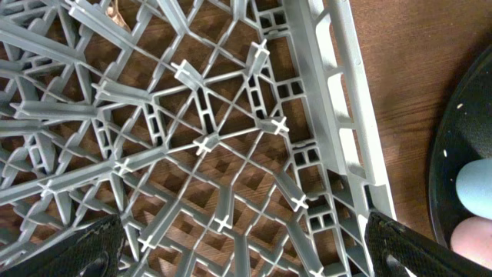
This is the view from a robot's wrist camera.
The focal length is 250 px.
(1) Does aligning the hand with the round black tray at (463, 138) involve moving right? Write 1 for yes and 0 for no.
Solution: 1
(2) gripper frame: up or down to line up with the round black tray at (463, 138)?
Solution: down
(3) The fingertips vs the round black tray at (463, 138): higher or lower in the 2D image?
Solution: lower
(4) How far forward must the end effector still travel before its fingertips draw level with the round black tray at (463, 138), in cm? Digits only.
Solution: 17
